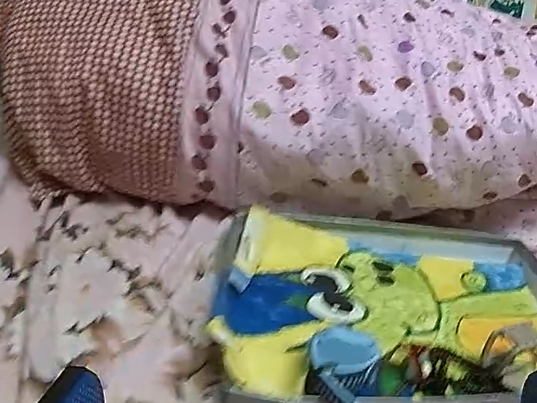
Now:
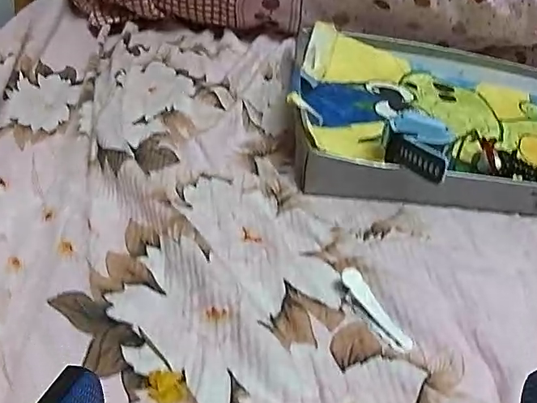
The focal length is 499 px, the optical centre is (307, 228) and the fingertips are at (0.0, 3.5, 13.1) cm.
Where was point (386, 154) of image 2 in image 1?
[306, 384]
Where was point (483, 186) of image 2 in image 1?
out of view
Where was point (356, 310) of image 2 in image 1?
out of view
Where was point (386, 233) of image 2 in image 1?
out of view
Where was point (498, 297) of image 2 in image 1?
out of view
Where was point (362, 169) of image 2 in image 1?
out of view
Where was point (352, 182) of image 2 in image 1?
out of view
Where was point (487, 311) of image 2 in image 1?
out of view
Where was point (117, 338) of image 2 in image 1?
out of view
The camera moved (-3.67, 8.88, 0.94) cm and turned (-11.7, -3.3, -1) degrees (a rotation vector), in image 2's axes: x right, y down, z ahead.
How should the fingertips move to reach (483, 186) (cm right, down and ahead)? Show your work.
Same point in image 1: out of view, so can't triangulate
Depth: about 34.0 cm
Right of the camera: about 12.5 cm
Down from the camera: about -3.0 cm
Offset = (right, down, depth) - fingertips = (12.5, -3.0, 34.0) - (0.0, 3.5, 13.1) = (12.5, -6.5, 20.9) cm
Between the fingers? no
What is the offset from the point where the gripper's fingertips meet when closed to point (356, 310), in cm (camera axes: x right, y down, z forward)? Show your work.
Same point in image 1: out of view, so can't triangulate
Depth: about 26.5 cm
Right of the camera = (x - centre x) * depth / focal length = (356 - 307) * 26.5 / 499 = 2.6 cm
Down from the camera = (y - centre y) * depth / focal length = (310 - 228) * 26.5 / 499 = 4.4 cm
Offset = (right, down, depth) - fingertips = (2.6, 4.4, 26.5) - (0.0, 3.5, 13.1) = (2.6, 0.9, 13.4) cm
Between the fingers? no
